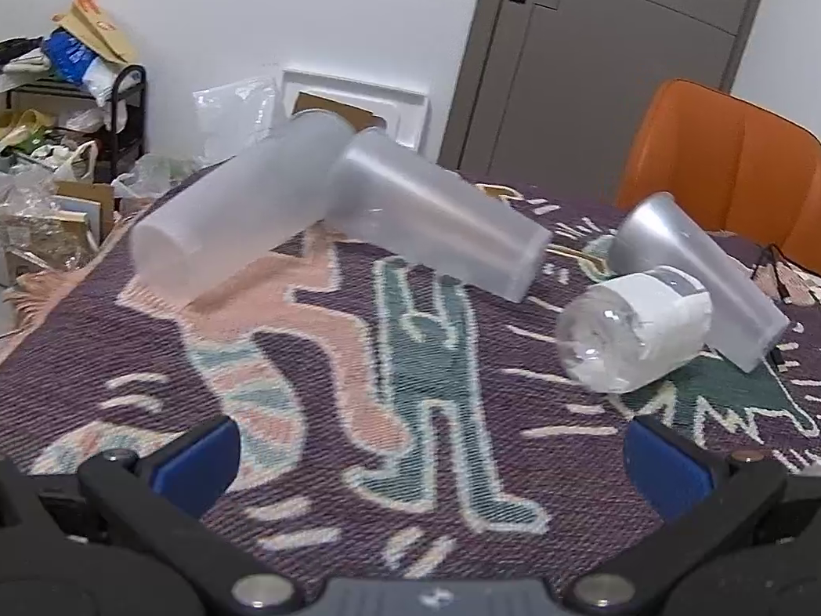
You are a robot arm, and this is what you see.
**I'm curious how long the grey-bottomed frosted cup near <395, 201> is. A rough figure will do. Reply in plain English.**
Maybe 15 cm.

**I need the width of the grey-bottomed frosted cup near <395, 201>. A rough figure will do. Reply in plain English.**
About 6 cm across.

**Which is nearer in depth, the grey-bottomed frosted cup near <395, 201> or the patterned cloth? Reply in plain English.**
The closer one is the patterned cloth.

